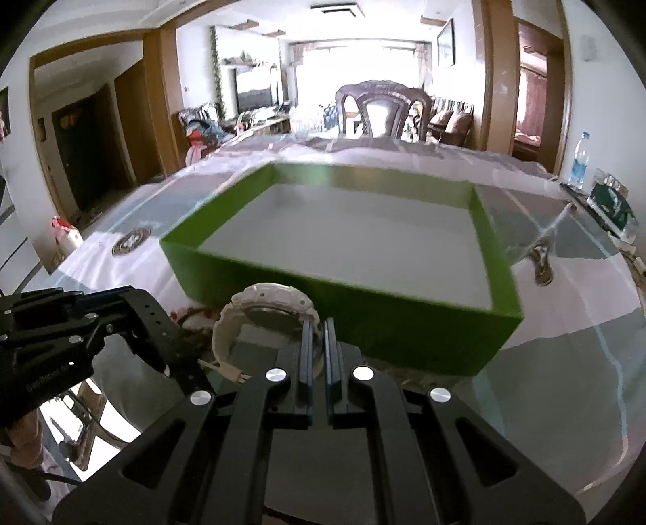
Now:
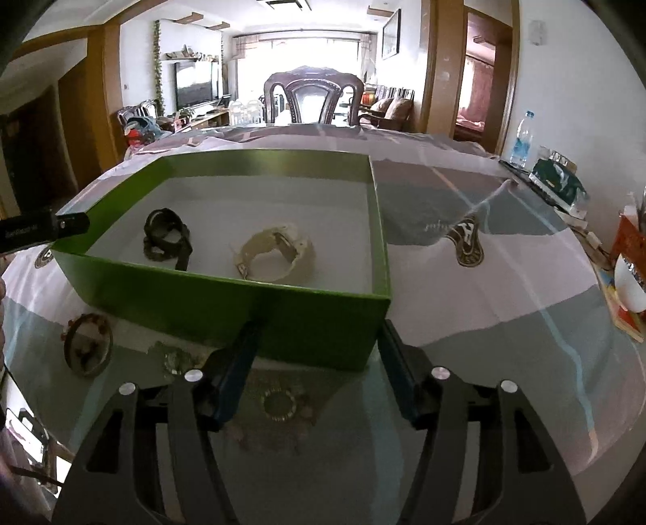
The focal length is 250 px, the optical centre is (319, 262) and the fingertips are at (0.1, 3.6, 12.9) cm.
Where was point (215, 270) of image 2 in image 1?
[345, 277]
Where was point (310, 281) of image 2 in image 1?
[435, 294]
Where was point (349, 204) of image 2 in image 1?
[454, 226]
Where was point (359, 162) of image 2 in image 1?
[464, 189]
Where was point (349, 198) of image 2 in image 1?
[454, 220]
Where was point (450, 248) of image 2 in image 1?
[530, 268]
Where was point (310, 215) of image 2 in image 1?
[418, 232]
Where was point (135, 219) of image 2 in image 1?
[243, 219]
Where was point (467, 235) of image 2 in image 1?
[542, 257]
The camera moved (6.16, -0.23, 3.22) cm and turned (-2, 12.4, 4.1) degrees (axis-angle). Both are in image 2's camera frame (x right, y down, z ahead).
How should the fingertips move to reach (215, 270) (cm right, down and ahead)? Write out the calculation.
In image 1: (345, 277)
Lens distortion: too large to triangulate
Depth by eye ≈ 20.4 cm
Right of the camera ≈ -9.1 cm
Down from the camera ≈ 0.7 cm
Offset = (right, down, depth) - fingertips = (-9.1, 0.7, 20.4) - (0.1, 3.6, 12.9) = (-9.2, -2.9, 7.5) cm
Is that point where the fingertips would close? no
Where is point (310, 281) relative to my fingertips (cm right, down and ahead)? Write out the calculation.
In image 1: (435, 294)
Lens distortion: too large to triangulate
Depth by eye ≈ 19.7 cm
Right of the camera = (x - centre x) · depth / focal length = (310 - 319) · 19.7 / 250 = -0.7 cm
Down from the camera = (y - centre y) · depth / focal length = (281 - 262) · 19.7 / 250 = 1.5 cm
Offset = (right, down, depth) - fingertips = (-0.7, 1.5, 19.7) - (0.1, 3.6, 12.9) = (-0.8, -2.1, 6.8) cm
Is that point where the fingertips would close? no
